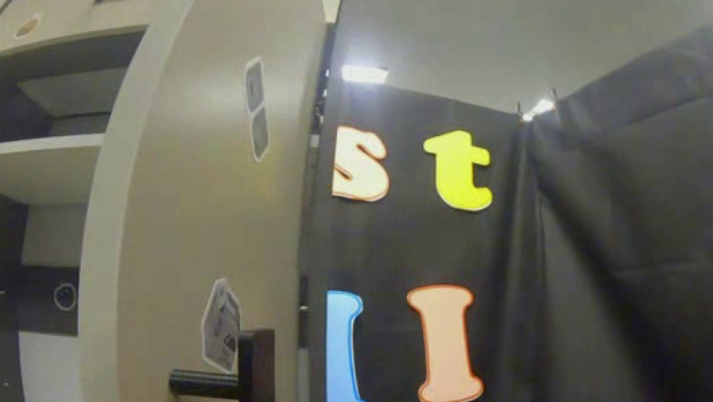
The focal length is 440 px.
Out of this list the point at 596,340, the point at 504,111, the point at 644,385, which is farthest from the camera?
the point at 504,111

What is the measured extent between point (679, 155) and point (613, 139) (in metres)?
0.208

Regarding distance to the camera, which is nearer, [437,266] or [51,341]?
[51,341]

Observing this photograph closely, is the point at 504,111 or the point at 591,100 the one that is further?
the point at 504,111

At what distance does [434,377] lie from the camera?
84.1 cm

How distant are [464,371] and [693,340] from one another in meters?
0.517

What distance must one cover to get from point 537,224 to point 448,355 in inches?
19.12

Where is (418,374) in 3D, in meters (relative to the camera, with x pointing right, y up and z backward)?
(0.128, -0.416, -0.832)

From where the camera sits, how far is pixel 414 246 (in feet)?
3.196

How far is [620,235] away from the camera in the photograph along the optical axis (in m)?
0.812

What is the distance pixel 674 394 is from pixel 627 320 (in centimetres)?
21.4

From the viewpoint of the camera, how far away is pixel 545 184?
3.644ft

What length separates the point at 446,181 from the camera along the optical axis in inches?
43.40

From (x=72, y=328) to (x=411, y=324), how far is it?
68.2 centimetres

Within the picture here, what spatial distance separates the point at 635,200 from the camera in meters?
0.795

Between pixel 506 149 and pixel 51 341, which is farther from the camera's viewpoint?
pixel 506 149

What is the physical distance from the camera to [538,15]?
165.3cm

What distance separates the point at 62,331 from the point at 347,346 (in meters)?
0.529

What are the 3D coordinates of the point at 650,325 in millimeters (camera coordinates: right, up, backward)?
(588, -257, -673)

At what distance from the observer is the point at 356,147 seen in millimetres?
1051

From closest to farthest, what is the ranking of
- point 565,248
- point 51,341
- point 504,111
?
1. point 51,341
2. point 565,248
3. point 504,111

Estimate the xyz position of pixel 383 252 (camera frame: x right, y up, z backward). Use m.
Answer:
(0.059, -0.130, -0.937)

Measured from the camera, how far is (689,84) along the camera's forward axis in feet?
2.316
